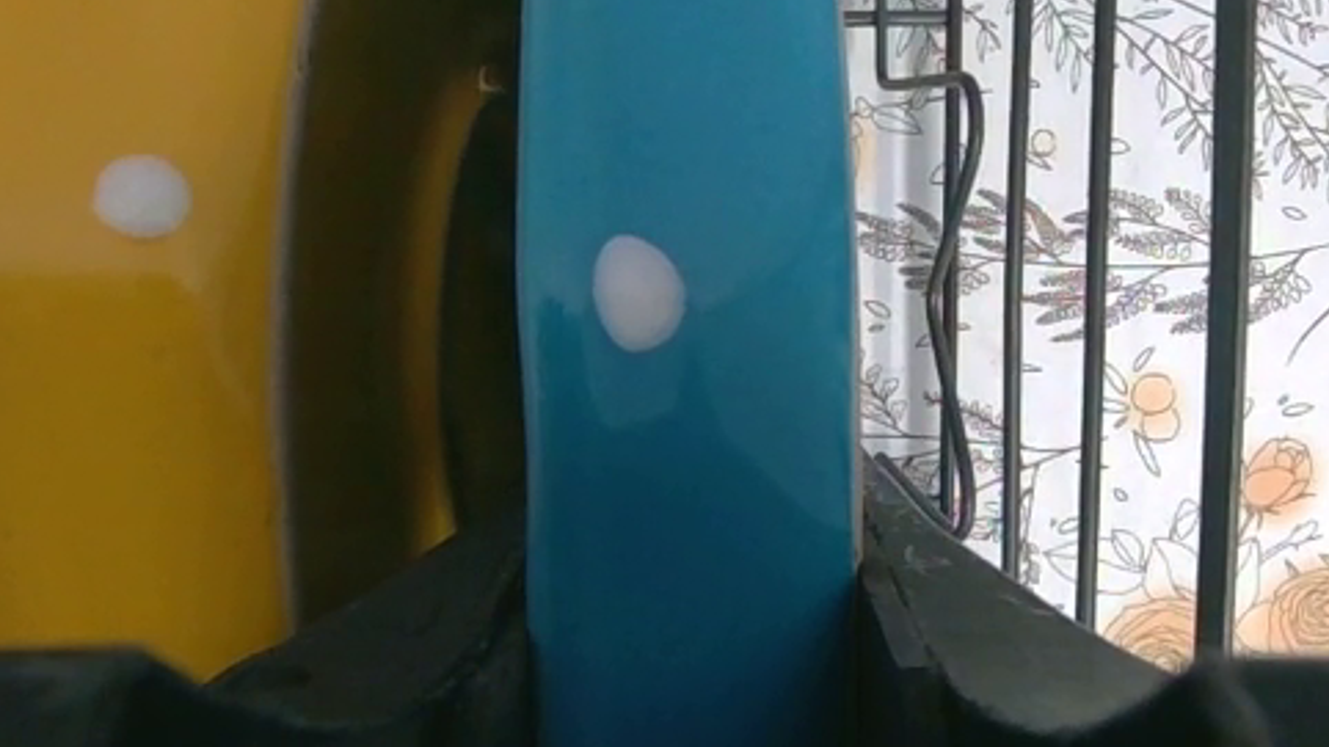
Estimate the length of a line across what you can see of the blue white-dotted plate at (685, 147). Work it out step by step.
Actual size ~ 2.4 cm
Opposite edges: (522, 286), (853, 281)
Apparent size = sqrt((853 - 522)**2 + (286 - 281)**2) = 331 px
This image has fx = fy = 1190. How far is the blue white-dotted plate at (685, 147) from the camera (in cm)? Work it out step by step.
Depth = focal length * actual size / apparent size = 1190 * 2.4 / 331 = 8.6 cm
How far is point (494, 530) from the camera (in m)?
0.104
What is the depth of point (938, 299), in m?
0.271
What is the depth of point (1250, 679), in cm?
3.4
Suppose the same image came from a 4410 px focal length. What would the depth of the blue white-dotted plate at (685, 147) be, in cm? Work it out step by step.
Depth = focal length * actual size / apparent size = 4410 * 2.4 / 331 = 32.0 cm
